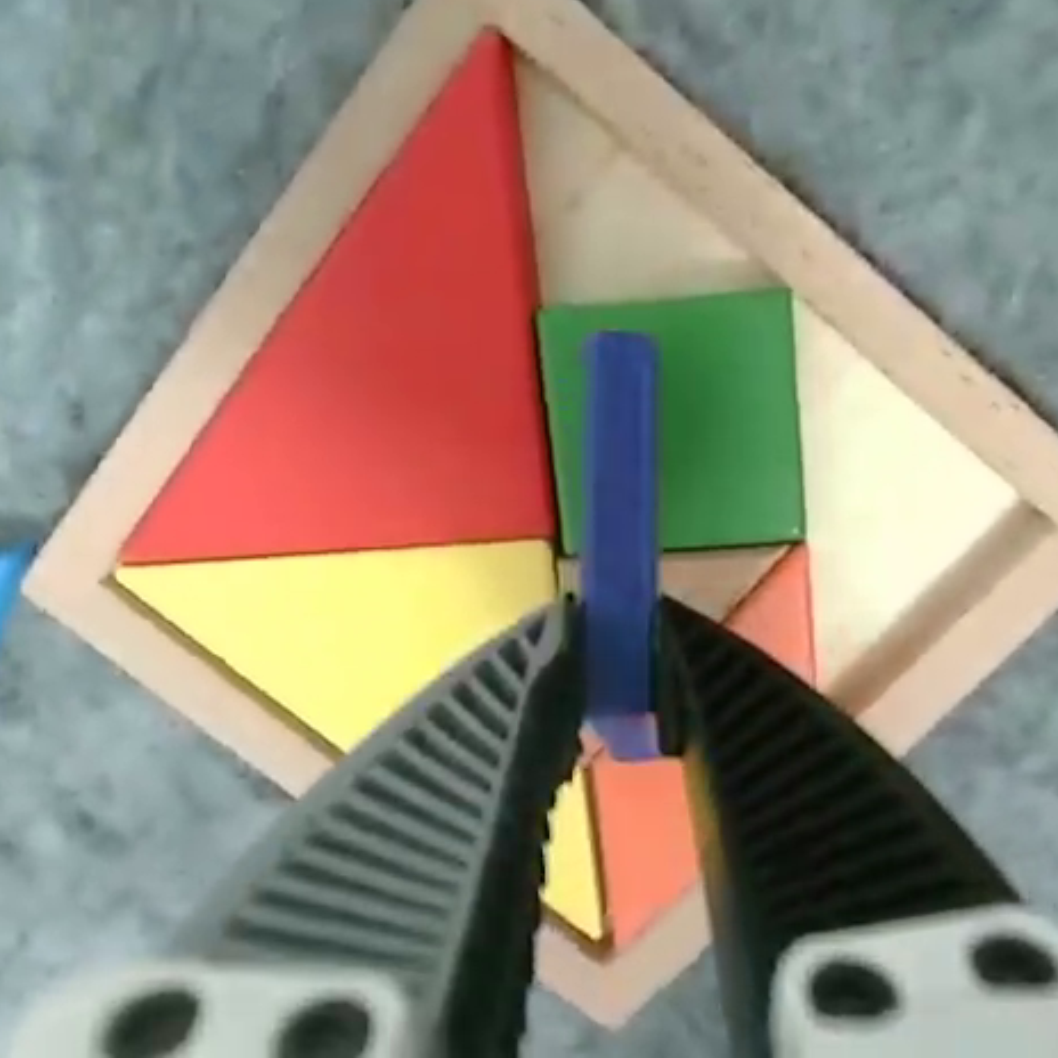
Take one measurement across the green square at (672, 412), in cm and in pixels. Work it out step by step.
True size ~ 3.6 cm
Edges: (664, 298), (683, 553)
Apparent size = sqrt((683 - 664)**2 + (553 - 298)**2) = 256 px
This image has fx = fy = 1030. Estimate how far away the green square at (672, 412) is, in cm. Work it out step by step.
Depth = focal length * true size / apparent size = 1030 * 3.6 / 256 = 14.5 cm
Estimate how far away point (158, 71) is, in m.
0.14
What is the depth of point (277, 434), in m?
0.15
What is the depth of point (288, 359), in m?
0.14
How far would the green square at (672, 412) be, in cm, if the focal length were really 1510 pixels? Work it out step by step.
Depth = focal length * true size / apparent size = 1510 * 3.6 / 256 = 21.2 cm
